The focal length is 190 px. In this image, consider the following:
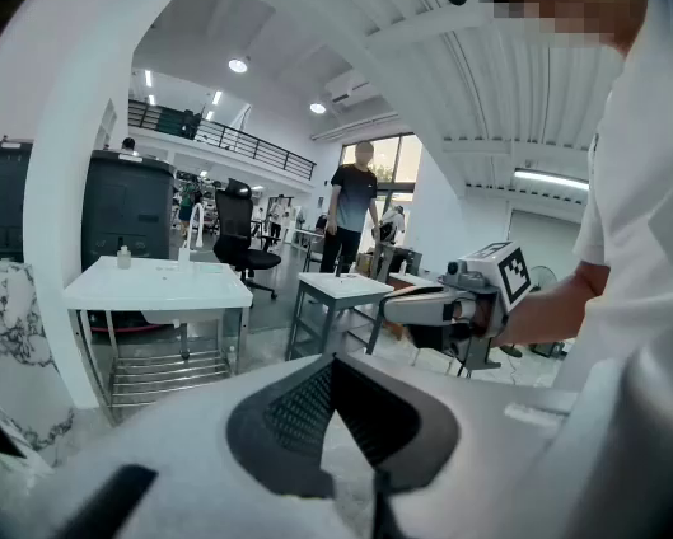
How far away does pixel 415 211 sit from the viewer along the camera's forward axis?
4394mm

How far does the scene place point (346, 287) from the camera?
4.167ft

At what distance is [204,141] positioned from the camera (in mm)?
4233

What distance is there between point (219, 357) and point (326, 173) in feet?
23.098

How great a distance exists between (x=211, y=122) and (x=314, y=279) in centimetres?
626.0

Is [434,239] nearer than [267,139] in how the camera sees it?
Yes

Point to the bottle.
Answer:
(122, 254)

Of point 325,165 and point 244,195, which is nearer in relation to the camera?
point 244,195

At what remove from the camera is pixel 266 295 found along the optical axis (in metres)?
2.143

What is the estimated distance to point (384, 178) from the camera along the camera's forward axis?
545.0 cm

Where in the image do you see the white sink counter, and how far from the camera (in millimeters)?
(157, 286), 577 millimeters

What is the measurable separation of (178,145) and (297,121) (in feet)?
12.872

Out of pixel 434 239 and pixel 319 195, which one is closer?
pixel 434 239

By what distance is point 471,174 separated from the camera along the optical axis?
9.909 feet

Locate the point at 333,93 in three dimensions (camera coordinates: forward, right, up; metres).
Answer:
(4.222, -0.010, 4.954)

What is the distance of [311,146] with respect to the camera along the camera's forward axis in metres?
6.354

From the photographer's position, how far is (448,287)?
22.8 centimetres

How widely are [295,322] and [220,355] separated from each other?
0.579 metres

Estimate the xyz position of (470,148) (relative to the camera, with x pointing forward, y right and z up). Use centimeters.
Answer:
(211.5, 189.1, 167.8)
